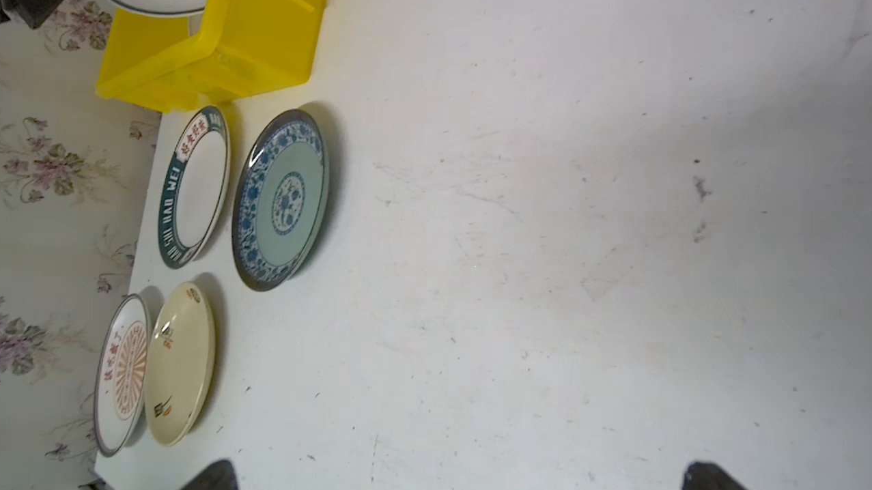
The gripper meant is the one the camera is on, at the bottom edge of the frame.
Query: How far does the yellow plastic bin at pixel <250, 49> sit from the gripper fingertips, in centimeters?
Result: 38.9
